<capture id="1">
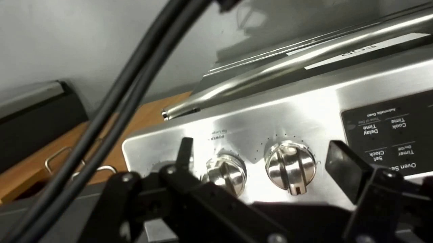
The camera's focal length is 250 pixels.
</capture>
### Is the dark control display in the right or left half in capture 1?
right

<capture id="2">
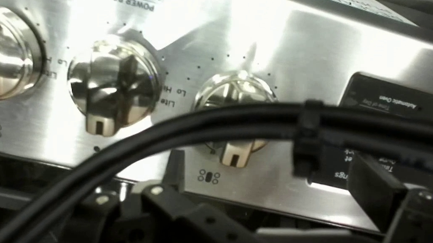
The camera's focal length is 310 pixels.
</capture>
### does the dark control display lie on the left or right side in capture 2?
right

